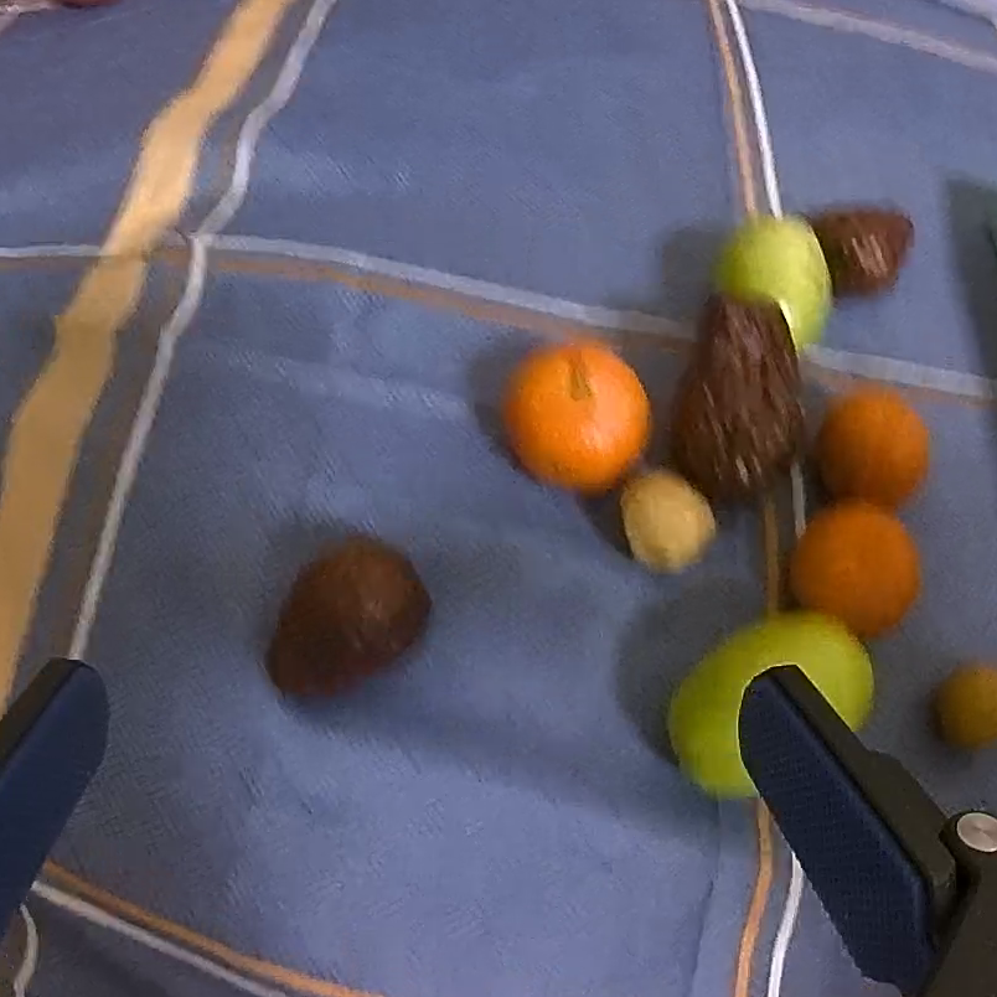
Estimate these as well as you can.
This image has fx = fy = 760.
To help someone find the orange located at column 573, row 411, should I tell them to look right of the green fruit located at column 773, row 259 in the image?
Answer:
no
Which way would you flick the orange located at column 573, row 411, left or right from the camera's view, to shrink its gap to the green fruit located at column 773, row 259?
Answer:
right
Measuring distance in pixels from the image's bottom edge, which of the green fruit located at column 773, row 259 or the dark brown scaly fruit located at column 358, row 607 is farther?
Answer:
the green fruit
